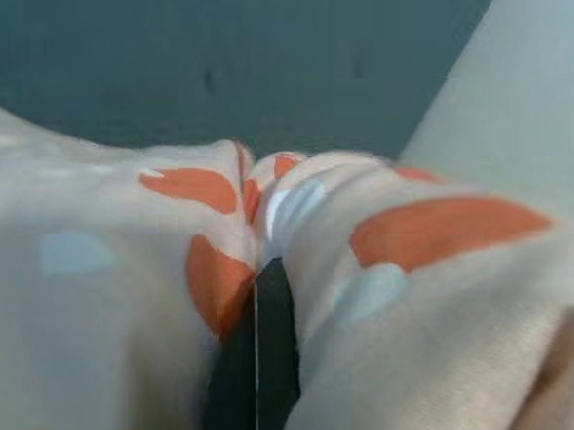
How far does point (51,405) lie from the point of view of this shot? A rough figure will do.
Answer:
3 inches
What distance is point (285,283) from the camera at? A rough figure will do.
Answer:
3 inches
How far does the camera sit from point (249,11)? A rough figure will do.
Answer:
14 inches
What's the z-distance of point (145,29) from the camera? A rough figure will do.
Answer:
13 inches
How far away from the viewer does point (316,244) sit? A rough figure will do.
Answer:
3 inches
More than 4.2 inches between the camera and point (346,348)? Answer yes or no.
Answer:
no
